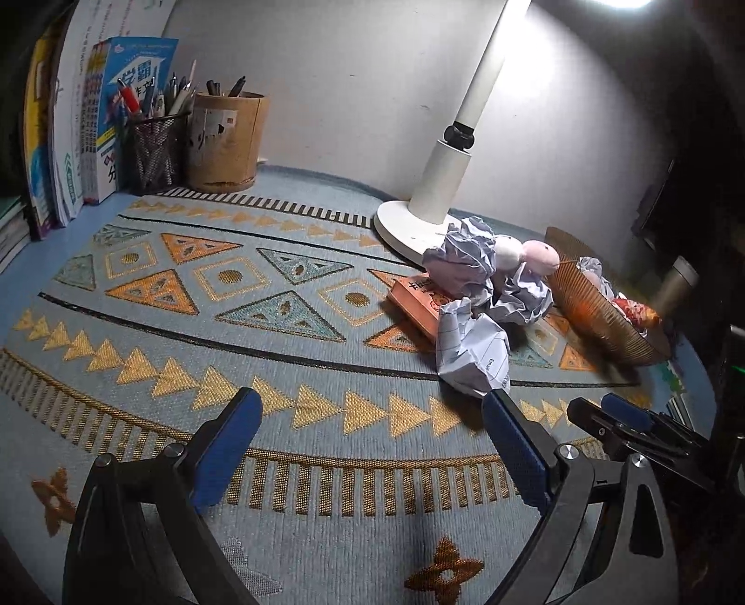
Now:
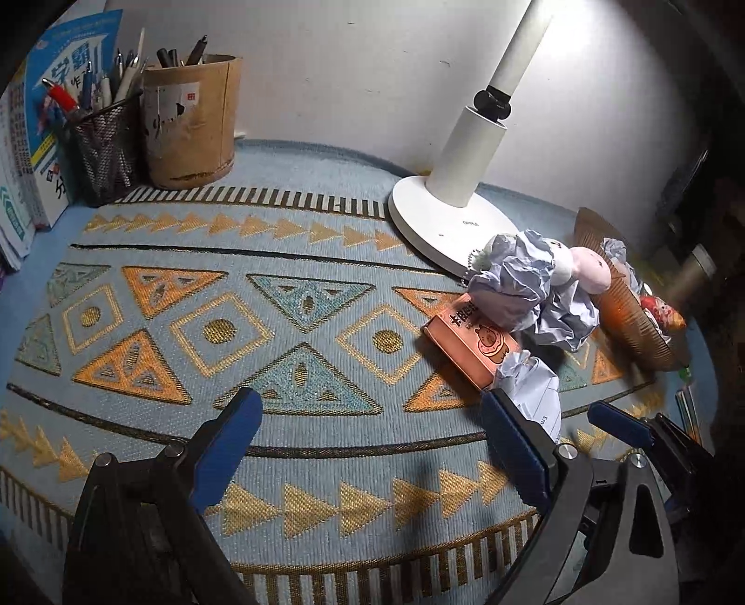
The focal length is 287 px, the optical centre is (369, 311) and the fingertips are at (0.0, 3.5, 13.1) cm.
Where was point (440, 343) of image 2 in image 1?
[400, 303]
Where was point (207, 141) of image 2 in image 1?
[236, 158]
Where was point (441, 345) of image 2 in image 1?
[401, 304]
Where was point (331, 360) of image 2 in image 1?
[310, 303]
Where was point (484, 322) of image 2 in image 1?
[438, 291]
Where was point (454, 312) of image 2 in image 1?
[412, 281]
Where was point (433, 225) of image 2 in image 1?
[407, 231]
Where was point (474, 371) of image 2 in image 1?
[428, 324]
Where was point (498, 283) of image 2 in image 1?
[444, 252]
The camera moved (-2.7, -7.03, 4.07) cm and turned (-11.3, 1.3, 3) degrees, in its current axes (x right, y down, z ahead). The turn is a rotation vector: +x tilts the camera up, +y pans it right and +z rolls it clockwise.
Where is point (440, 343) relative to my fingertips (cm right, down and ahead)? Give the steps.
Match in image 1: (400, 303)
Lens distortion: small
With the camera's turn undone = (400, 303) rotated by (11.3, -1.3, -3) degrees = (392, 244)
Shift in y = 244 − 343 = -99 px
Pixels from centre = 244 − 311 = -67 px
Depth = (focal length × move down − pixels from centre × move ahead) ÷ shift = (287 × (-7.03) − (-67) × 4.07) ÷ (-99) = (-2017.61 − (-272.69)) ÷ (-99) = -1744.92 ÷ (-99) = 17.6 cm
Right of the camera ≈ 4.5 cm
Down from the camera ≈ 2.1 cm
From the fingertips = (right, down, depth) − fingertips = (4.5, 2.1, 17.6) − (0.0, 3.5, 13.1) = (4.5, -1.4, 4.5) cm
Between the fingers? no
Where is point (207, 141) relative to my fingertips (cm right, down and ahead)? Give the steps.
Match in image 1: (236, 158)
Lens distortion: noticeable, but triangulation still works here
With the camera's turn undone = (236, 158) rotated by (11.3, -1.3, -3) degrees = (198, 82)
Shift in y = 82 − 141 = -59 px
Pixels from centre = 82 − 311 = -229 px
Depth = (focal length × move down − pixels from centre × move ahead) ÷ shift = (287 × (-7.03) − (-229) × 4.07) ÷ (-59) = (-2017.61 − (-932.03)) ÷ (-59) = -1085.58 ÷ (-59) = 18.4 cm
Right of the camera ≈ -13.8 cm
Down from the camera ≈ -14.5 cm
From the fingertips = (right, down, depth) − fingertips = (-13.8, -14.5, 18.4) − (0.0, 3.5, 13.1) = (-13.8, -18.0, 5.3) cm
Between the fingers? no
